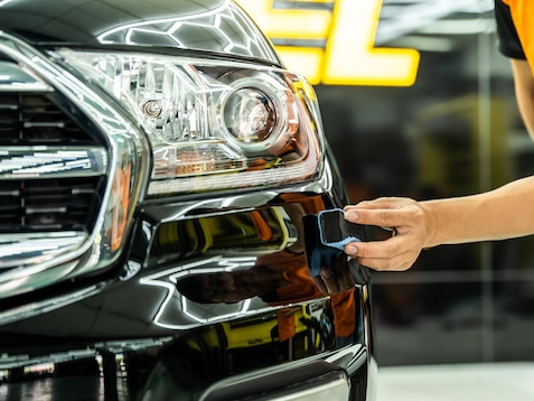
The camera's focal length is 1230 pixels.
The camera's distance to the headlight lens @ x=213, y=119 comes out to 2.3 metres.
The estimated depth of the spot at x=0, y=43 from the camera is 2.1 metres.
In camera coordinates, the spot at x=34, y=112 has a depth of 2.1 metres.
From the viewpoint of this photo, the spot at x=71, y=369 is 2.0 metres away.
Seen from the camera, the spot at x=175, y=27 lies at a depth of 2.3 metres.
The Euclidean distance from the spot at x=175, y=27 to the headlight lens @ x=213, y=119 measures 0.2 metres.
The 3D distance between the spot at x=71, y=369 and the spot at x=34, y=112 comes to 0.5 metres.
